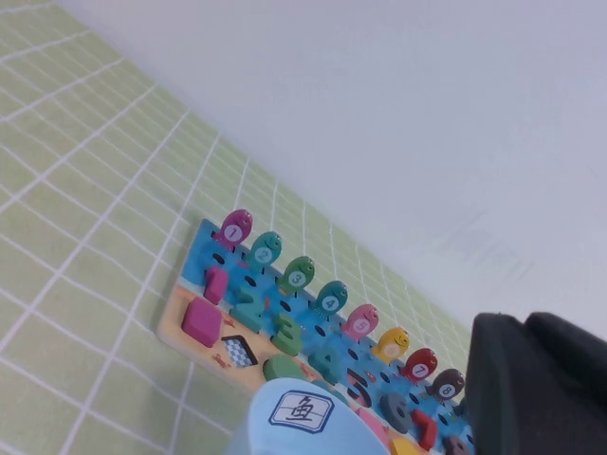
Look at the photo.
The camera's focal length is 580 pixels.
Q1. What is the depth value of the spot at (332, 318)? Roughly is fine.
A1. 54 cm

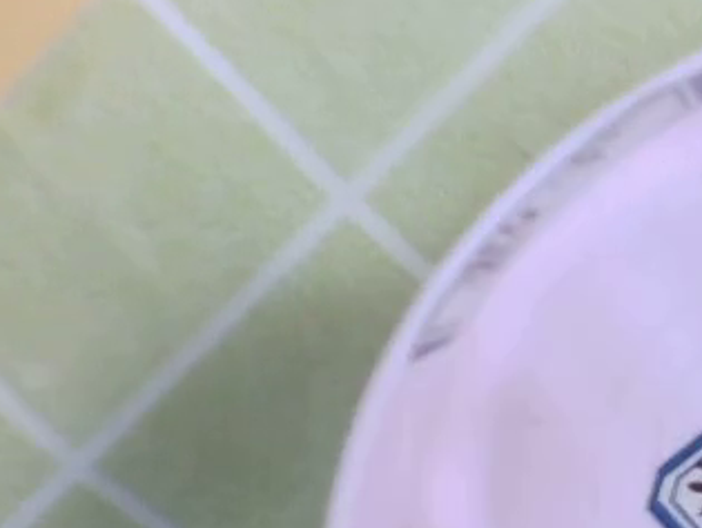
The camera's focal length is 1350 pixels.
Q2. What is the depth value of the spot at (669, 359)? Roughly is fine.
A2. 17 cm

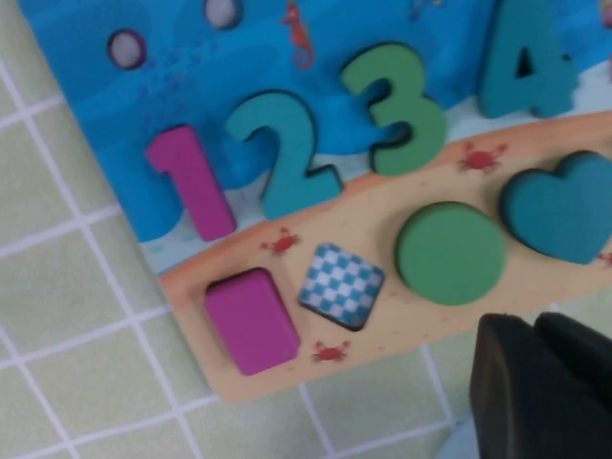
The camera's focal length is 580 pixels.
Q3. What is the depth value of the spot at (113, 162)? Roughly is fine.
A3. 19 cm

